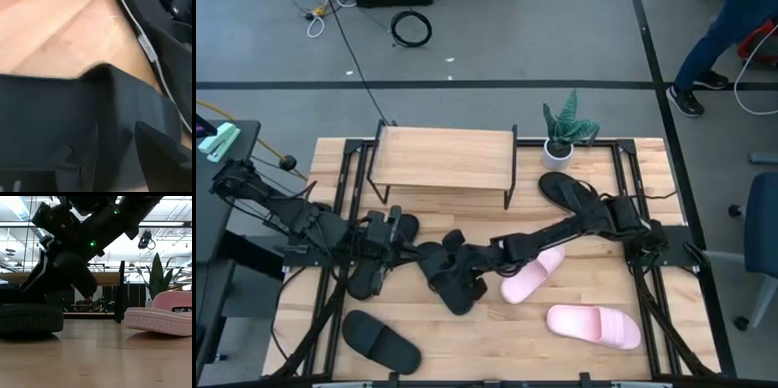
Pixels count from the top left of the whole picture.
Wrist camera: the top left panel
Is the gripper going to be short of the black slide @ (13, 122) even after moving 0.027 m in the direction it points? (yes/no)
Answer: No.
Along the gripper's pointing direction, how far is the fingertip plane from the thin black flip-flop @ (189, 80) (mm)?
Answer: 109 mm.
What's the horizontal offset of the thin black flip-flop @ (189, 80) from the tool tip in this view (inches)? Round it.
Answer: 4 in to the right.
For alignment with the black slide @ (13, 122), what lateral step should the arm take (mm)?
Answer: 75 mm to the left.
